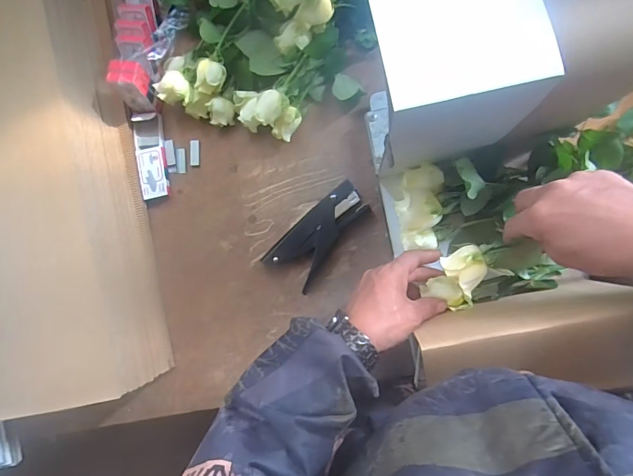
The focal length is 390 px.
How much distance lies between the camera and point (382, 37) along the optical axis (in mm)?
298

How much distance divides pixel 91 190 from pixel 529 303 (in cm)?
52.0

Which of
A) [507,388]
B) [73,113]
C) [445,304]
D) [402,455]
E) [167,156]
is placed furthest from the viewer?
[167,156]

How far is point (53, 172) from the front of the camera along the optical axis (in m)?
0.476

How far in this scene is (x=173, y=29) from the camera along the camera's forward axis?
1.703 ft

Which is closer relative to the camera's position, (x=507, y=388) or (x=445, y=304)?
(x=507, y=388)

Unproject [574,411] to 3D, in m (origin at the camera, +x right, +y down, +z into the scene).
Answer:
(0.155, 0.104, 0.236)

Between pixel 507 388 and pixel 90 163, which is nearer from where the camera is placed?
pixel 507 388

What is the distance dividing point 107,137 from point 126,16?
15.7 cm

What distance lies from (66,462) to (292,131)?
162.9 cm

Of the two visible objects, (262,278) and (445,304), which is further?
(262,278)

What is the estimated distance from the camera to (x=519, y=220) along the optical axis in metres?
0.347

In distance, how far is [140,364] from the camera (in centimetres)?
50.2

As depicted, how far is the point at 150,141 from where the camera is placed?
551 millimetres

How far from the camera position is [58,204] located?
476 mm

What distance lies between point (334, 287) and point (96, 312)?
0.965 feet

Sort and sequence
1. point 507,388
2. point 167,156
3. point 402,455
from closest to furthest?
point 402,455 < point 507,388 < point 167,156

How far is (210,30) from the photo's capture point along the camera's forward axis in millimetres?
478

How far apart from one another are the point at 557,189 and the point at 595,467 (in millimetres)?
214

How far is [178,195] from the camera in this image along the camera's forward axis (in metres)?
0.552

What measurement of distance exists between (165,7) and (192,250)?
1.087 ft

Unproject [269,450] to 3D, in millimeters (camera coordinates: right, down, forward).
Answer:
(-37, 167, 309)

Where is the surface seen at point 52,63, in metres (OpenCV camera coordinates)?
(-0.320, -0.211, 0.474)
